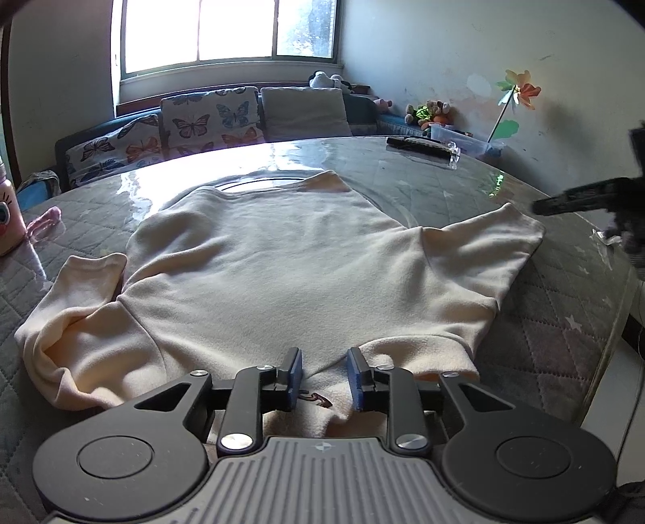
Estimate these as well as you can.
Can you estimate how far pixel (505,277) is from the shiny quilted worktop near (564,323)? Answer in cm. No need to be exact. Answer in JSON.
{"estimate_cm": 8}
Is the shiny quilted worktop near (564,323) located more distant from the camera compared to pixel (301,127)? Answer in JSON.
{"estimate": false}
How much distance separates the camera from pixel (79,247)? Answer in cm. No need to be exact. Answer in JSON.
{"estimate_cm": 27}
Give me the range from the camera to pixel (277,33). Answer in cm. No need to be exact. Answer in JSON.
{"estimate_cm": 207}
What is the distance between pixel (149,222) and pixel (452,390), measured point to point? Answer in cm. No need to be exact. Answer in JSON.
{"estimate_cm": 30}
Where along the depth axis is pixel (505,277), counting from the camera? Answer in cm. No need to be exact. Answer in JSON.
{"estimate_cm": 24}
how far is pixel (528,260) from pixel (277,33) in real life
Answer in cm. No need to be exact. Answer in JSON.
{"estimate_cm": 300}
Which one is closer to the lens, pixel (452,390) or pixel (528,260), in this image? Answer in JSON.
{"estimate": "pixel (452,390)"}
